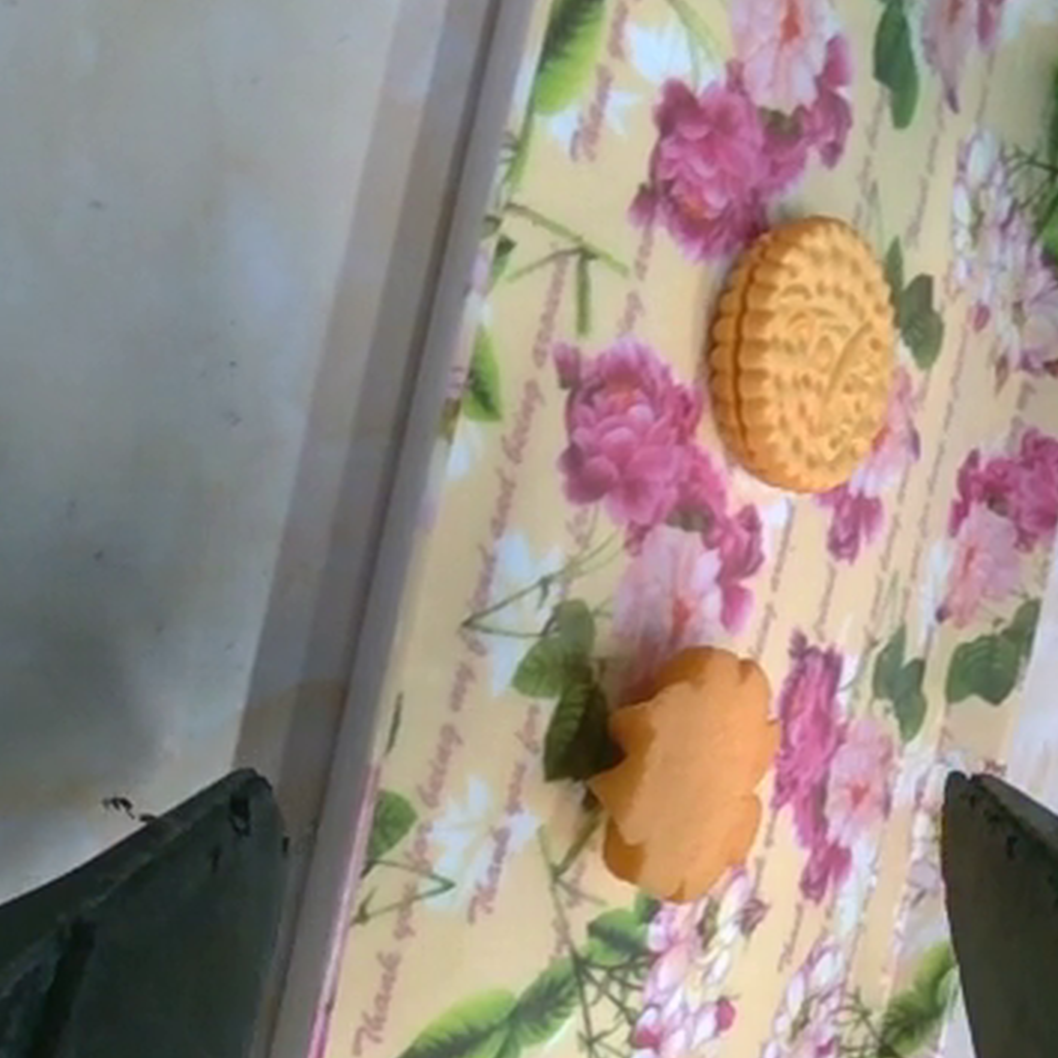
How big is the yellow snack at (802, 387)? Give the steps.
Real span ≈ 4.6 cm
Endpoints: (802, 219), (802, 491)
Apparent span = 491 - 219 = 272 px
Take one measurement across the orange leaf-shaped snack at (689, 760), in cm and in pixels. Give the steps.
Real span ≈ 4.1 cm
Endpoints: (644, 889), (727, 653)
Apparent span = sqrt((727 - 644)^2 + (889 - 653)^2) = 250 px
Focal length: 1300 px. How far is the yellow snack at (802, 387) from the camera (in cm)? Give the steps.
Depth = focal length * real span / apparent span = 1300 * 4.6 / 272 = 22.0 cm
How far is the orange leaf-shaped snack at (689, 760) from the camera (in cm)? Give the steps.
Depth = focal length * real span / apparent span = 1300 * 4.1 / 250 = 21.3 cm
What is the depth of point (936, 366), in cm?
28.8
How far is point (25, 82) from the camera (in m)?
0.132
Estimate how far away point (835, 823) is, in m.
0.287
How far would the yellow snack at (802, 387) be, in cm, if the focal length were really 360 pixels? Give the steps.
Depth = focal length * real span / apparent span = 360 * 4.6 / 272 = 6.1 cm
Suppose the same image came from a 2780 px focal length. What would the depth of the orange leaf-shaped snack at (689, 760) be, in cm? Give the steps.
Depth = focal length * real span / apparent span = 2780 * 4.1 / 250 = 45.6 cm
